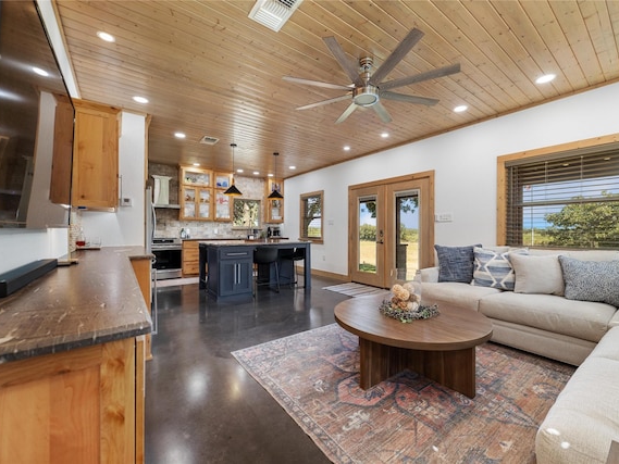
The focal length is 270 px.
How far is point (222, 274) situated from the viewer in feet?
14.5

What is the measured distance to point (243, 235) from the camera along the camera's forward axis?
798 cm

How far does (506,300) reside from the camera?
258 cm

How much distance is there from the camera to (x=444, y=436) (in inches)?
59.4

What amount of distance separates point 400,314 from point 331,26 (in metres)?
2.29

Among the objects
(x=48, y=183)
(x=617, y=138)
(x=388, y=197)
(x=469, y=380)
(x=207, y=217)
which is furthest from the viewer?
(x=207, y=217)

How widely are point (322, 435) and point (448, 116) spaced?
161 inches

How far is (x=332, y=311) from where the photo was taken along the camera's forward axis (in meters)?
3.83

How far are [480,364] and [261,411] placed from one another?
6.04 ft

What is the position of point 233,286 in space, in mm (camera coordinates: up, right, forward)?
(-891, -1237, 4521)

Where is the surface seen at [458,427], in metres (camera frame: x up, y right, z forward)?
(-1.14, 0.87, 1.57)

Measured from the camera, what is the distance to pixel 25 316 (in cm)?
79

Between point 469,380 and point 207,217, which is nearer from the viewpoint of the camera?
point 469,380

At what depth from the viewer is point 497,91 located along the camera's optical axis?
3.13 m

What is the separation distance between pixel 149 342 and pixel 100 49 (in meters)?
2.64

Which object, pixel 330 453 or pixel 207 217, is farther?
pixel 207 217

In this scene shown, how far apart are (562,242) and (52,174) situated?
4764 mm

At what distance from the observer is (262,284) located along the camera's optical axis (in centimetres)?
565

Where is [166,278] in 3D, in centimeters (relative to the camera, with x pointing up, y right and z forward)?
(-105, -318, 623)

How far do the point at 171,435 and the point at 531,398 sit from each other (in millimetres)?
2303

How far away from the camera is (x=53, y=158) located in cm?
157

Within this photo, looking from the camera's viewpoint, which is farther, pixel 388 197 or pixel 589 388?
pixel 388 197

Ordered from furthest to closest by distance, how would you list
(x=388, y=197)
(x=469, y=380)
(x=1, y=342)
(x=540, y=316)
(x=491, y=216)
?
(x=388, y=197) > (x=491, y=216) > (x=540, y=316) > (x=469, y=380) > (x=1, y=342)
